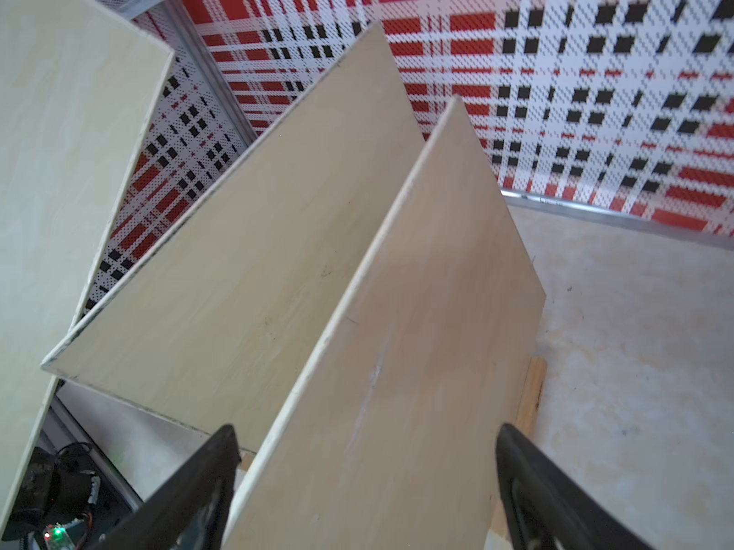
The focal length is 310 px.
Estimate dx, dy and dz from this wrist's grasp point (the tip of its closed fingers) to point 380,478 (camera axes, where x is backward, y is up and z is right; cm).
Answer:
(-12.0, -8.2, 1.0)

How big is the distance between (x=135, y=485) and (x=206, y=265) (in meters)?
0.449

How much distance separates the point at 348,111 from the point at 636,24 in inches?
14.70

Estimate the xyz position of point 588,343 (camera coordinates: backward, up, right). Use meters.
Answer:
(-0.448, -0.092, 0.316)

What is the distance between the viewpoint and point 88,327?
219 millimetres

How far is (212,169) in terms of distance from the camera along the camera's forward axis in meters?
0.861

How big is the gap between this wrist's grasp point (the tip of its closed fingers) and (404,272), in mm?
147

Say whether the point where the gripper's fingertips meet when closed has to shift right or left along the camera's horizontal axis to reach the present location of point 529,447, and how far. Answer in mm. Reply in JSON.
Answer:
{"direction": "right", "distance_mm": 45}

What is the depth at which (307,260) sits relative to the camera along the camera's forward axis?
0.353 m

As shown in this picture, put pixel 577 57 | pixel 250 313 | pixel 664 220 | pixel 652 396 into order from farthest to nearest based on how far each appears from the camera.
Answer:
1. pixel 664 220
2. pixel 577 57
3. pixel 652 396
4. pixel 250 313

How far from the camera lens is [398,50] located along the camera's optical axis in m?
0.543

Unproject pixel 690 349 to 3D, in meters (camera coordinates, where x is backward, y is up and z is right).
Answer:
(-0.415, -0.092, 0.426)

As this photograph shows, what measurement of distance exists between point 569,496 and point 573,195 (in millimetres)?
667

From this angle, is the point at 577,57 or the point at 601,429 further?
the point at 577,57

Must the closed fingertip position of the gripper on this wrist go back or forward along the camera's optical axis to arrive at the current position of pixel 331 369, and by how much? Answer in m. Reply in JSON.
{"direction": "forward", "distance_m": 0.089}

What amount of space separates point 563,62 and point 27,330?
668 millimetres

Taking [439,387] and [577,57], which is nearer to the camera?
[439,387]

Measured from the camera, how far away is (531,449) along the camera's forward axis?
0.277 ft

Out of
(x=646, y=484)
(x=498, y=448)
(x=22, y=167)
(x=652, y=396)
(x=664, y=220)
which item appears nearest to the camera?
(x=498, y=448)

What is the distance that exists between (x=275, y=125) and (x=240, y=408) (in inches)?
10.64

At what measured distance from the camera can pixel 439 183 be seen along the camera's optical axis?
260 mm

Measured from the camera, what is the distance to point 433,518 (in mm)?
262

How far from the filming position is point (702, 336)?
1.374ft

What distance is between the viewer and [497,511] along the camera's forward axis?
341 mm

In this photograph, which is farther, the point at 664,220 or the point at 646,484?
the point at 664,220

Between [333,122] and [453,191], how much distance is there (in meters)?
0.163

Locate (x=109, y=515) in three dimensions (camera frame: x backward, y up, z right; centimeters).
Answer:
(-46.7, -34.2, -39.3)
